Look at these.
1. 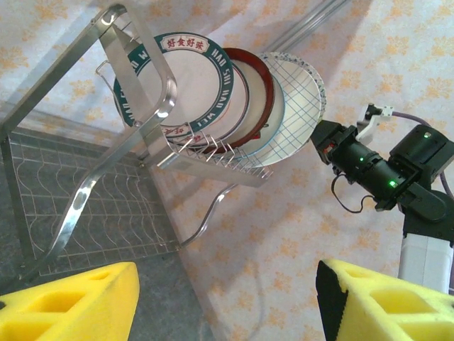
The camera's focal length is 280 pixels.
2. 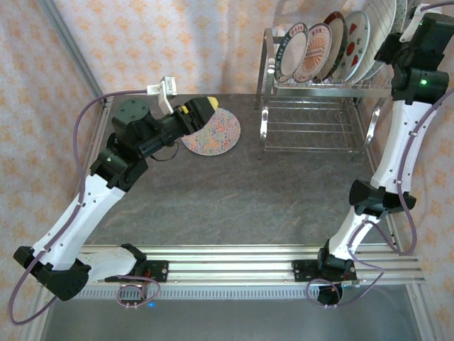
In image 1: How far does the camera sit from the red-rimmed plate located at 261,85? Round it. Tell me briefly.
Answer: Somewhere near 19 inches.
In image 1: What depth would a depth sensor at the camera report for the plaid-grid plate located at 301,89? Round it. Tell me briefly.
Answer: 22 inches, roughly.
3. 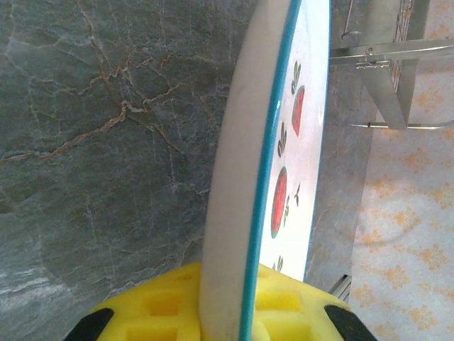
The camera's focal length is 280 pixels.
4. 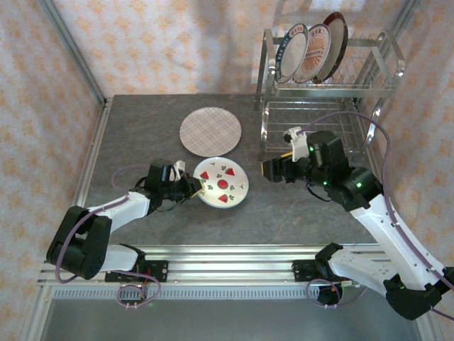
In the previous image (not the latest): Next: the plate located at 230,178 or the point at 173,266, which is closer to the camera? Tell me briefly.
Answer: It's the plate located at 230,178.
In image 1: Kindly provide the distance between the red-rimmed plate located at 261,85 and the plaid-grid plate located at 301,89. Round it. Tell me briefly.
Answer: Estimated: 5 inches.
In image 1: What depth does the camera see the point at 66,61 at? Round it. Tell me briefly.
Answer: Looks like 17 inches.
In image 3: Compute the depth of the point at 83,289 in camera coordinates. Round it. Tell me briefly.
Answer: Roughly 5 inches from the viewpoint.
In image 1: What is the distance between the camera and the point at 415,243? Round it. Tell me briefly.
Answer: It's 15 inches away.
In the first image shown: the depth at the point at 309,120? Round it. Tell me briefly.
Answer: It's roughly 21 inches from the lens.
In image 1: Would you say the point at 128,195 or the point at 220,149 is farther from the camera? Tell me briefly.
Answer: That's the point at 128,195.
